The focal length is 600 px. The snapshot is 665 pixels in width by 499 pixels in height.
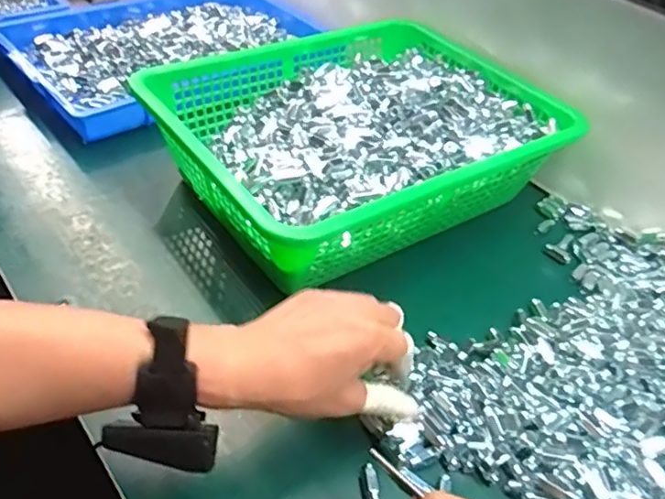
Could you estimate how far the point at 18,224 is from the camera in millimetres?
589

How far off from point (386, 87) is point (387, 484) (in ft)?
1.44

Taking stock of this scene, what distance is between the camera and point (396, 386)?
0.42m

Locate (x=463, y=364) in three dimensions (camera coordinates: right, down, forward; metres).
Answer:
(0.109, 0.096, 0.506)

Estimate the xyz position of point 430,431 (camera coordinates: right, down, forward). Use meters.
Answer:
(0.074, 0.137, 0.455)

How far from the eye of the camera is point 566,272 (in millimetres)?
629

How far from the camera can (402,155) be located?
0.61m

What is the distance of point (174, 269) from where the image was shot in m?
0.57

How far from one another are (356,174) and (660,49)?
0.32 m

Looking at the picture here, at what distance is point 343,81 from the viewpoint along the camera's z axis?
700 millimetres

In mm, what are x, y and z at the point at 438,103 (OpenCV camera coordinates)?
(115, -159, 669)

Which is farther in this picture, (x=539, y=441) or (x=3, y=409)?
(x=539, y=441)

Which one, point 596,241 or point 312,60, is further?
point 312,60

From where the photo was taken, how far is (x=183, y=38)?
2.847ft

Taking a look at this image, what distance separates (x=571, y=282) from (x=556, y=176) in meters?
0.15

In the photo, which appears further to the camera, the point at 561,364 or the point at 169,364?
the point at 561,364

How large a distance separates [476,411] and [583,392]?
9.1 centimetres

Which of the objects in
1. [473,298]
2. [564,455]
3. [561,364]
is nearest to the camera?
[564,455]

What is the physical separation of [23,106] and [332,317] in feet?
1.99

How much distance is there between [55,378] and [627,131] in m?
0.60

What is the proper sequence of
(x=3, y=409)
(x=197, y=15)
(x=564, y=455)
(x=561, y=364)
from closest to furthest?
(x=3, y=409)
(x=564, y=455)
(x=561, y=364)
(x=197, y=15)

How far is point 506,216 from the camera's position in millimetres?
686

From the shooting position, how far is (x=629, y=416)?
19.13 inches
